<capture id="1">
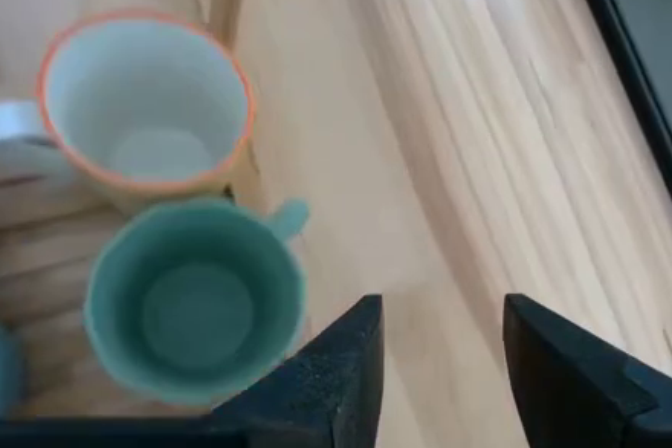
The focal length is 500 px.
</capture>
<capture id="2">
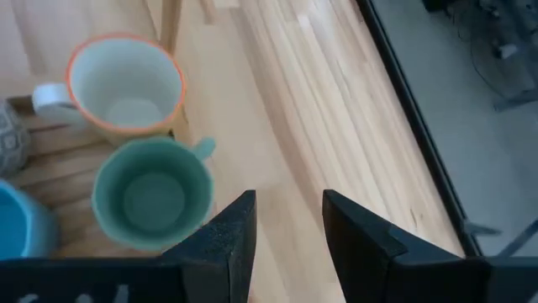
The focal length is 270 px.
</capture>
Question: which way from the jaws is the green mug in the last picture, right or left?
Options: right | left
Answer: left

